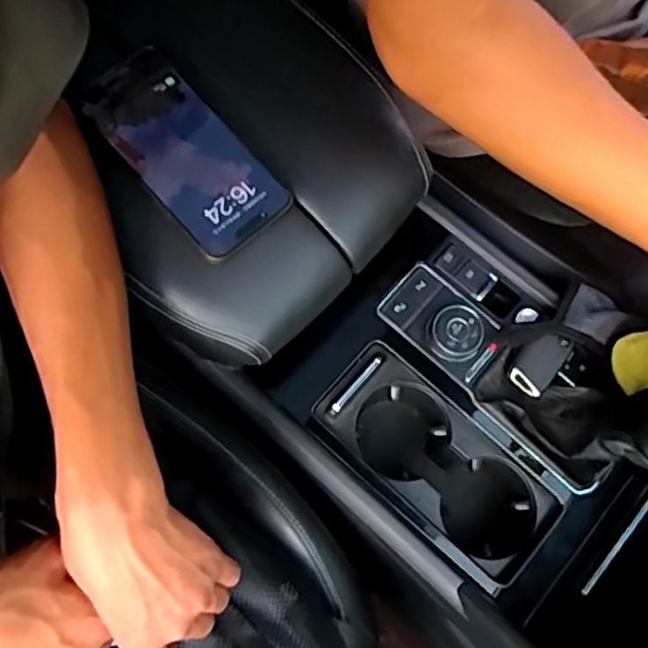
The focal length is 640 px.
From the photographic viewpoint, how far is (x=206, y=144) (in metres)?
0.45

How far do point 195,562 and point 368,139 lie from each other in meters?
0.33

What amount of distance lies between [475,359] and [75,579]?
0.34 meters

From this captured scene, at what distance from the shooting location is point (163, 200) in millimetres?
443

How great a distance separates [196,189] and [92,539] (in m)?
0.24

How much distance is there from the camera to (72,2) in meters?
0.35

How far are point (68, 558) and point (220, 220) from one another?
0.23 meters

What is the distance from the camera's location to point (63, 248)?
0.38 m

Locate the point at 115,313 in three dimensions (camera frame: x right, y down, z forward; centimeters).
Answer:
(-12.9, -0.7, 39.8)

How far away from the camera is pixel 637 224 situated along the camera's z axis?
0.44 m

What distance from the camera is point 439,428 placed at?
0.57 metres

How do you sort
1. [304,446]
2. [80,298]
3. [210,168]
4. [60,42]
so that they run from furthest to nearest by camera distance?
[304,446], [210,168], [80,298], [60,42]

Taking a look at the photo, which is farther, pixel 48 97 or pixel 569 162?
pixel 569 162

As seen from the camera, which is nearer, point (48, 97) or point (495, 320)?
point (48, 97)

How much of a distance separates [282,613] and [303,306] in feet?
0.78

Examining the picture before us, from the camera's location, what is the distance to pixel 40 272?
1.258 feet

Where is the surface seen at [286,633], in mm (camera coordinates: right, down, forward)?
(-28, 236, 488)

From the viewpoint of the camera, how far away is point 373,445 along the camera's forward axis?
623 mm

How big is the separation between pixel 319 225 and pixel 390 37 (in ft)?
0.45

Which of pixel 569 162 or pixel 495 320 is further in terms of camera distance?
pixel 495 320

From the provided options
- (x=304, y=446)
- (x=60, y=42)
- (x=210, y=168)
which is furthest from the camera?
(x=304, y=446)

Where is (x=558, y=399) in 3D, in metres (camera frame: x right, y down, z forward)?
(0.199, 0.064, 0.544)

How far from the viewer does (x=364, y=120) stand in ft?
1.66
